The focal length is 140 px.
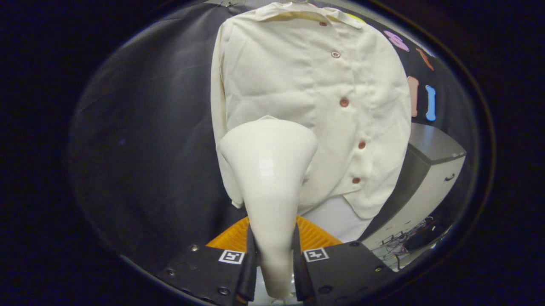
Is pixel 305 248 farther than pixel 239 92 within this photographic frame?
No

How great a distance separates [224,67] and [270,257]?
295 mm

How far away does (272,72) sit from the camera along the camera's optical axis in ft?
0.532

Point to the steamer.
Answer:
(269,170)

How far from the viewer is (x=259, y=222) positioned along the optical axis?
9.9 centimetres

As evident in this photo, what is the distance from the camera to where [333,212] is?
0.860 feet

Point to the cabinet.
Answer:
(430, 170)

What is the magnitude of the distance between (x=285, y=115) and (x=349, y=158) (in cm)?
13.3

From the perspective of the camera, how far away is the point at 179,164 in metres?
0.314

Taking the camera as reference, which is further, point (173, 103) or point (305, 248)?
point (173, 103)

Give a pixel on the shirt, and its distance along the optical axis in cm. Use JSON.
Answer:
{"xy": [315, 97], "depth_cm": 17.8}

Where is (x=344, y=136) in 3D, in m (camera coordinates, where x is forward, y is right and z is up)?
(0.196, 0.108, 0.037)

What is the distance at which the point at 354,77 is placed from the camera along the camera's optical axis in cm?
15.1

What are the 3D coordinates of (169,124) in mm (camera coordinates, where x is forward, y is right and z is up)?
(277, -292, 100)

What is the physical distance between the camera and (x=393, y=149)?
0.189m

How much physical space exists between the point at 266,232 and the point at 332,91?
21.8 centimetres

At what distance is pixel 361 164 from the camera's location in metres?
0.210

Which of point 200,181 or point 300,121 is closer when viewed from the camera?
point 300,121

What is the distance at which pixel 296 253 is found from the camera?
0.069m

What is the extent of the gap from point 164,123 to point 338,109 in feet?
1.331
